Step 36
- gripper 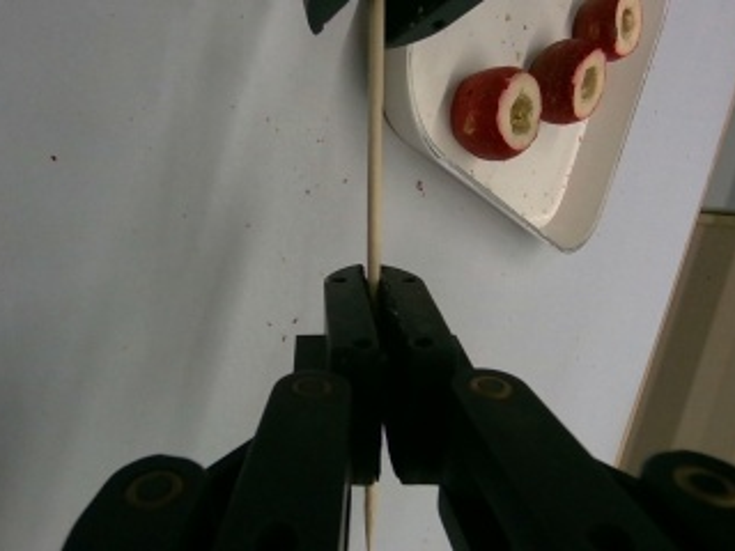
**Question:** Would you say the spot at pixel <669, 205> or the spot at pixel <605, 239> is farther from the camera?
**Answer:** the spot at pixel <669, 205>

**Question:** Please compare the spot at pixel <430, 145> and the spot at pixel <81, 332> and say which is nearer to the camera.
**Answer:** the spot at pixel <81, 332>

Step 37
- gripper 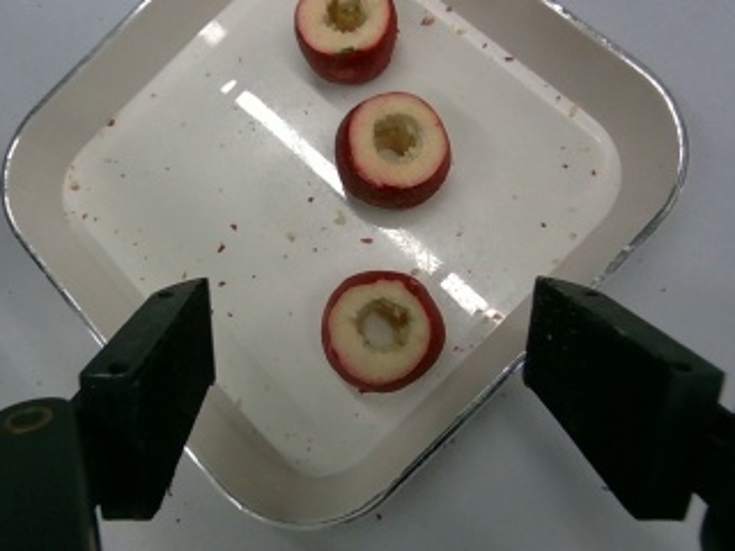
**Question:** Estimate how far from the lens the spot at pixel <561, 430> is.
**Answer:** 0.136 m

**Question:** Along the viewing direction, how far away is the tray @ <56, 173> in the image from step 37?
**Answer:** 0.155 m

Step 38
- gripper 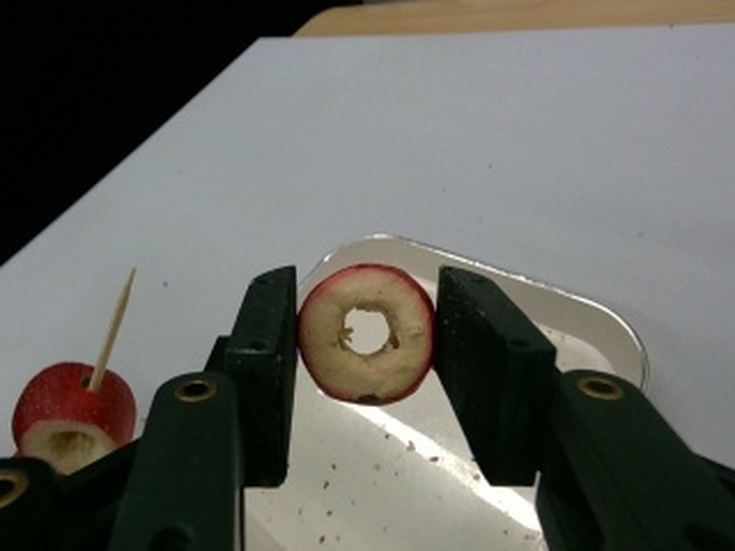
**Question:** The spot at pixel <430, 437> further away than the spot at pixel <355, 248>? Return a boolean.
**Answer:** false

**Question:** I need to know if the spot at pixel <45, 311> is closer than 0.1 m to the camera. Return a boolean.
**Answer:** false

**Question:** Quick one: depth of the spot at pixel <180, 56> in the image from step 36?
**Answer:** 0.110 m

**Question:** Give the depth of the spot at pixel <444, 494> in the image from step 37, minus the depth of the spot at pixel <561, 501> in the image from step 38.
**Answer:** 0.068 m

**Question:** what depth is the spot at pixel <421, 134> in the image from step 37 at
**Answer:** 0.130 m

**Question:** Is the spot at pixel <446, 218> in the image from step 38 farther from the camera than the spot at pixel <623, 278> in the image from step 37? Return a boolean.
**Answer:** true

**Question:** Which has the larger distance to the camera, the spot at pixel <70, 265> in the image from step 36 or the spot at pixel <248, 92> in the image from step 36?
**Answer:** the spot at pixel <248, 92> in the image from step 36

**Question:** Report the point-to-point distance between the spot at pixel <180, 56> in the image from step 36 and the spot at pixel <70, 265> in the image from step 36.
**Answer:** 0.053 m

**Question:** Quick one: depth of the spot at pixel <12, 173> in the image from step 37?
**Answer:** 0.142 m

